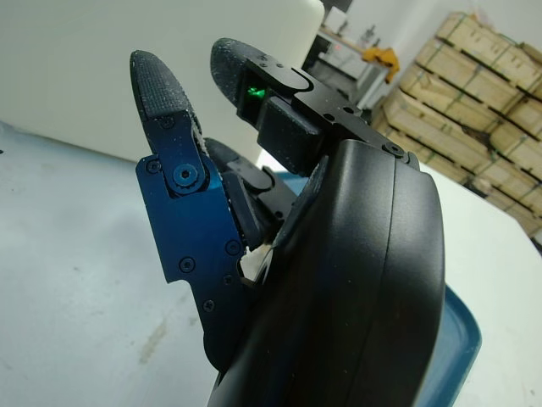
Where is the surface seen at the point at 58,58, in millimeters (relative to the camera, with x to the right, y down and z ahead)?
(-129, -89, 157)

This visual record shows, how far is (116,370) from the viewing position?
0.13 m

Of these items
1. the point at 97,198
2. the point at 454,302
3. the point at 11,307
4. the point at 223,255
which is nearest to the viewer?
the point at 223,255

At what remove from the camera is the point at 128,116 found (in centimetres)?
19.0

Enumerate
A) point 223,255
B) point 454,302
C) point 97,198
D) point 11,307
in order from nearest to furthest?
point 223,255 → point 11,307 → point 97,198 → point 454,302

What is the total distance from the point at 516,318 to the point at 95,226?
0.50m

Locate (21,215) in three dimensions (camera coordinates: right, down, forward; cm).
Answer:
(-15.0, 1.0, 15.5)

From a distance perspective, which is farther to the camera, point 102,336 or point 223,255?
point 102,336

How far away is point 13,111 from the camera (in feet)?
0.57

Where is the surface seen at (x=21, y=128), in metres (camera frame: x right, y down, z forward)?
(-0.179, -0.053, 0.185)

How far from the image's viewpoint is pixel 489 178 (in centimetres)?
234.5

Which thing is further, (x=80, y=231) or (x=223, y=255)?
(x=80, y=231)

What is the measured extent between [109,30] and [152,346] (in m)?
0.18

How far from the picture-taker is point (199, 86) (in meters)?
0.18

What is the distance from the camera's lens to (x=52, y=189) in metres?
0.17

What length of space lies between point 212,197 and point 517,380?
15.68 inches

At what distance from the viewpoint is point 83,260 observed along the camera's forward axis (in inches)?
6.03

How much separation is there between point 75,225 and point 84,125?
0.08 metres

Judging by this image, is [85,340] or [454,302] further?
[454,302]

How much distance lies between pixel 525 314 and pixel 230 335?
48.8 centimetres

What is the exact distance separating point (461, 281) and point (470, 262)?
67mm

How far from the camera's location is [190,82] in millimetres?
179

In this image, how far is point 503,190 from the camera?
7.746 ft
